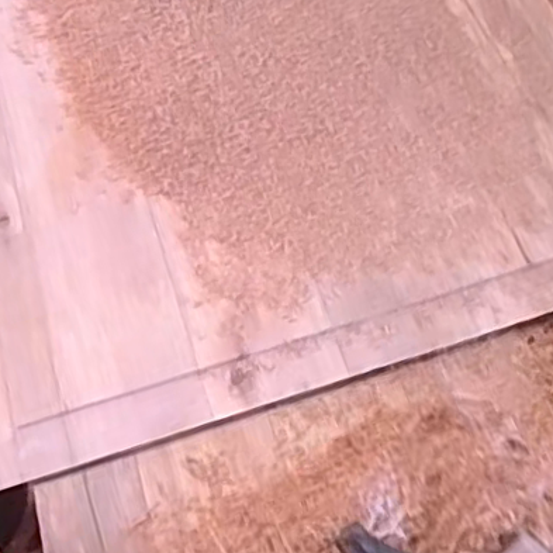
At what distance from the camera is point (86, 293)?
652 millimetres

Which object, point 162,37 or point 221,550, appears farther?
point 162,37

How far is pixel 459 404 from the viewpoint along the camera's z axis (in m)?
0.626

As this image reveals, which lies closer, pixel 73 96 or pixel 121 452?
pixel 121 452

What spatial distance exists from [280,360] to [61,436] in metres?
0.178

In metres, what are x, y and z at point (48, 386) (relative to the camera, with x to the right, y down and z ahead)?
(-0.178, 0.084, 0.623)

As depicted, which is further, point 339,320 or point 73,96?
point 73,96

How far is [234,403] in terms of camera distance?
24.68 inches

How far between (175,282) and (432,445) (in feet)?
0.783

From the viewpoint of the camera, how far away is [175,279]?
0.657m

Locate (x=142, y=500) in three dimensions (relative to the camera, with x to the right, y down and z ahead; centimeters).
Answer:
(-10.1, 16.7, 61.0)

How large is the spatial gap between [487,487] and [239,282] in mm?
243

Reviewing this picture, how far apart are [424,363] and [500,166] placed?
19.3 cm

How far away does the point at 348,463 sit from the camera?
610 millimetres

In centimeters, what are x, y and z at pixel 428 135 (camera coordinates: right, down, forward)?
(13.9, -13.0, 72.2)

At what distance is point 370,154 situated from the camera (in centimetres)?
71.4

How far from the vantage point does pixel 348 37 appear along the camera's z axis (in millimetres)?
766

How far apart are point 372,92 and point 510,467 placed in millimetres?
355

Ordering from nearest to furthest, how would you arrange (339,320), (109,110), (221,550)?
(221,550)
(339,320)
(109,110)

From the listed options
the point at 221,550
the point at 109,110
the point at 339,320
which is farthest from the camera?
the point at 109,110

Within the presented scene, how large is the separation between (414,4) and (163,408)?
0.471 meters

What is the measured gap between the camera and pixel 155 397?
0.624 meters

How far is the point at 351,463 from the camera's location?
608mm
